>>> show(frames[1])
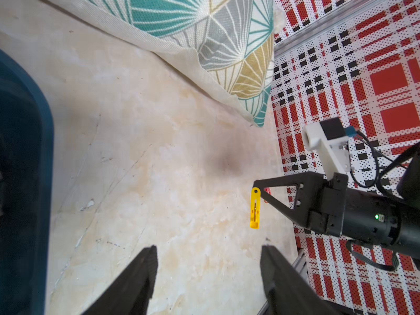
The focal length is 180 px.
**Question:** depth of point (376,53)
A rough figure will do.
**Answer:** In camera coordinates, point (376,53) has a depth of 56 cm.

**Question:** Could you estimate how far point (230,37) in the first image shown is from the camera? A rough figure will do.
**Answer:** Point (230,37) in the first image shown is at a depth of 20 cm.

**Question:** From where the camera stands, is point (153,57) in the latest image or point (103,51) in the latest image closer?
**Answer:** When point (153,57) in the latest image and point (103,51) in the latest image are compared by distance to the camera, the closer is point (103,51) in the latest image.

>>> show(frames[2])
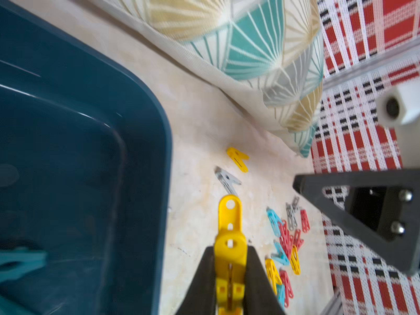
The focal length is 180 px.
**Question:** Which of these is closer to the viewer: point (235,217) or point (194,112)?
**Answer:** For point (235,217) versus point (194,112), closer to the camera is point (235,217).

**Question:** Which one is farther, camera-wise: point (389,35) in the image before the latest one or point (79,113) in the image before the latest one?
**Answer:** When point (389,35) in the image before the latest one and point (79,113) in the image before the latest one are compared by camera distance, the farther is point (389,35) in the image before the latest one.

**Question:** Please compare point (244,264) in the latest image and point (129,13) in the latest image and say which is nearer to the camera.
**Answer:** Between point (244,264) in the latest image and point (129,13) in the latest image, the lens is nearest to point (244,264) in the latest image.

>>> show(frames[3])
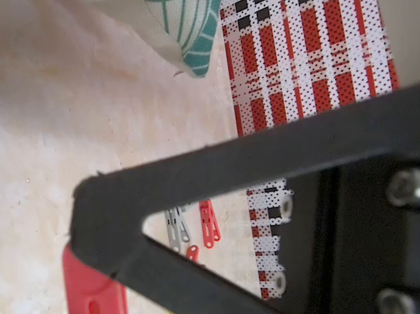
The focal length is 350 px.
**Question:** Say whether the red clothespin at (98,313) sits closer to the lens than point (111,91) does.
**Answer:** yep

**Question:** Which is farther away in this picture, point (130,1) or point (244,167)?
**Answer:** Checking point (130,1) against point (244,167), the farther from the camera turns out to be point (130,1).

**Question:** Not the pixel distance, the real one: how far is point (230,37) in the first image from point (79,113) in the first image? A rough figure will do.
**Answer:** A string stretched from point (230,37) in the first image to point (79,113) in the first image would measure 18 cm.

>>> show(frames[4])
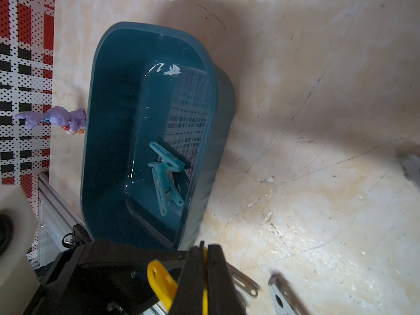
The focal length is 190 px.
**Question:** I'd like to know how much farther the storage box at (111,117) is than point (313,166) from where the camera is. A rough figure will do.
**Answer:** Depth-wise, the storage box at (111,117) exceeds point (313,166) by 7 cm.

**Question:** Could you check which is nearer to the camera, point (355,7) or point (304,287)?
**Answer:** Of point (355,7) and point (304,287), the one in front from the camera's view is point (355,7).

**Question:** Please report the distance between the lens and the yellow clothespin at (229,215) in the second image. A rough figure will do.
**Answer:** Looking through the camera, the yellow clothespin at (229,215) in the second image is about 9 cm away.

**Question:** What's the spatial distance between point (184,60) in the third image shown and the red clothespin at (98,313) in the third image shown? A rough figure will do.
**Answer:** The distance separating point (184,60) in the third image shown and the red clothespin at (98,313) in the third image shown is roughly 21 cm.

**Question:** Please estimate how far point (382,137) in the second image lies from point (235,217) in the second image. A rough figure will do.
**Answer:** A straight line from point (382,137) in the second image to point (235,217) in the second image would be 77 cm long.

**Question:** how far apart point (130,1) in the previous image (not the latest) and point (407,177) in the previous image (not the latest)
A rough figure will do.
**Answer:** Point (130,1) in the previous image (not the latest) and point (407,177) in the previous image (not the latest) are 19 cm apart.

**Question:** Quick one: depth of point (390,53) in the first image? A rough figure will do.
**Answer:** The range from the camera to point (390,53) in the first image is 54 cm.

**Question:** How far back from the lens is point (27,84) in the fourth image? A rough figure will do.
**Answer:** The distance between the camera and point (27,84) in the fourth image comes out to 41 cm.

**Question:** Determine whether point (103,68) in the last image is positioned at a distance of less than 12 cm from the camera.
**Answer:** nope

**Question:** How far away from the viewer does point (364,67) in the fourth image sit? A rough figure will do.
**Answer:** Judging by eye, point (364,67) in the fourth image is 14 cm from the camera.

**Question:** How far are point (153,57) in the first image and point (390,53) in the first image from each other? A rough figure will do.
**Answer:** The distance separating point (153,57) in the first image and point (390,53) in the first image is roughly 70 cm.

